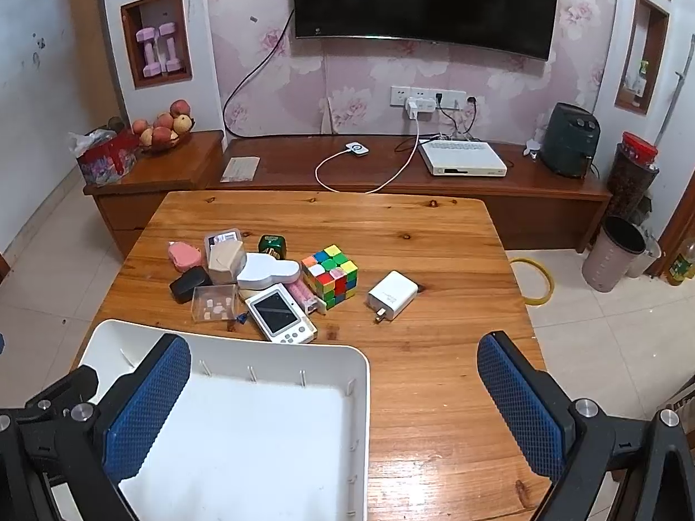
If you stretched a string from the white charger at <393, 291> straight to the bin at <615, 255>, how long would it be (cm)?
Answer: Around 128.2 centimeters.
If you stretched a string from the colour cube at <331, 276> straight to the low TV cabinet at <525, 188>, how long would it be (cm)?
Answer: Around 109.1 centimeters.
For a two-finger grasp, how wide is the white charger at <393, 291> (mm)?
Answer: Around 63 millimeters.
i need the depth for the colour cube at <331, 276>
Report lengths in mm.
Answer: Around 430 millimeters.
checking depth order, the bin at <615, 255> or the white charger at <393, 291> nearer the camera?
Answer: The white charger.
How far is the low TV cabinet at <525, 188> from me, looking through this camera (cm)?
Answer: Around 118.9 centimeters.
